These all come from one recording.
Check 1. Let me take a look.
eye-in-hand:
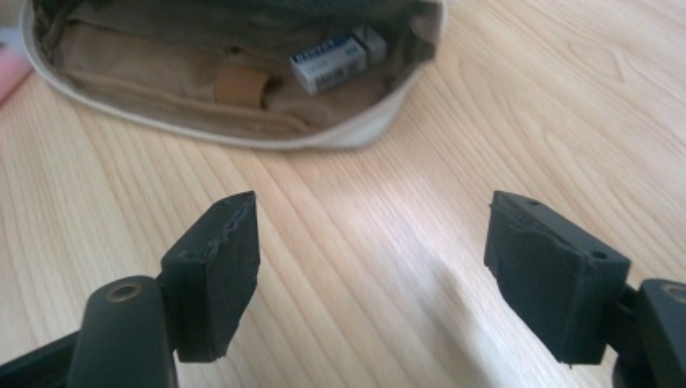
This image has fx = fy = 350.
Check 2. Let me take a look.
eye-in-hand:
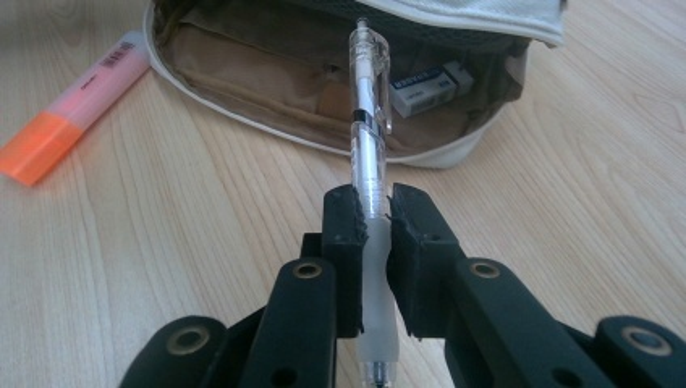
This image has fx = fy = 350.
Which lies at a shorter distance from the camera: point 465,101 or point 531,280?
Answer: point 531,280
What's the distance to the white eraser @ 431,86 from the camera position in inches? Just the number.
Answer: 7.2
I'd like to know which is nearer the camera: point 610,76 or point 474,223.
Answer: point 474,223
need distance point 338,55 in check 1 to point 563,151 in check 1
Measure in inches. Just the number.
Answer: 4.3
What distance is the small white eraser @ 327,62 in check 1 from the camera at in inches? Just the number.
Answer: 6.3
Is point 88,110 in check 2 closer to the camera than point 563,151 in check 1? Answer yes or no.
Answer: no
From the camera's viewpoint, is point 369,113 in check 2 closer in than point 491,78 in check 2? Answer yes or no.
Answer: yes
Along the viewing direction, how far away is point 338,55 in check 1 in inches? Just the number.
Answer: 6.4
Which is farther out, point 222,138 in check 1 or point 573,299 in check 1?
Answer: point 222,138 in check 1
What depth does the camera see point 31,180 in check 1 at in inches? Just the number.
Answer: 6.7
